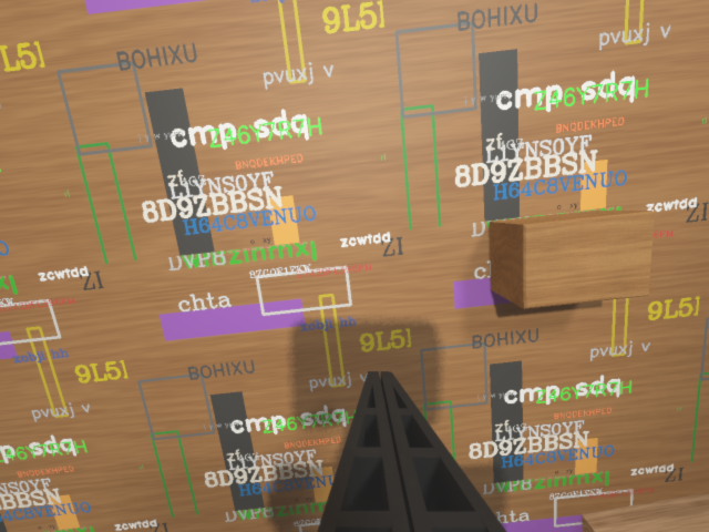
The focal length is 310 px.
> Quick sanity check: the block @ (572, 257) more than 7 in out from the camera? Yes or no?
no
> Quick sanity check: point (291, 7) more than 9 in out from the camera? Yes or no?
no
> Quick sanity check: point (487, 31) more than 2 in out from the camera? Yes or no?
yes
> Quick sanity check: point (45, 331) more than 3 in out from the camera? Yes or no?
yes
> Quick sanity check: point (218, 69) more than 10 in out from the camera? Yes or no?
no
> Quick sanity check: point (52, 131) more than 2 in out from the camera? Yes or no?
yes
